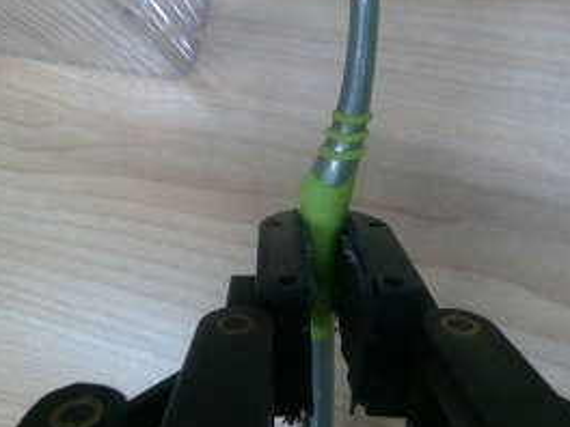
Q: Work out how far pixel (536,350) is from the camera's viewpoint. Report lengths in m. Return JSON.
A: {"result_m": 0.153}
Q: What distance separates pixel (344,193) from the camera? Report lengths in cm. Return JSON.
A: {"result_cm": 9.4}
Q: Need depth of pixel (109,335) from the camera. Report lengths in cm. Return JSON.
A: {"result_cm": 17.6}
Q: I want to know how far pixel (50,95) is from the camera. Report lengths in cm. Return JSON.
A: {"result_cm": 18.8}
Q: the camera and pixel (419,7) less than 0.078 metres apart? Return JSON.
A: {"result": false}
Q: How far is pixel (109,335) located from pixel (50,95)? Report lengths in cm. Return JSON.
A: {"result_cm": 9.9}
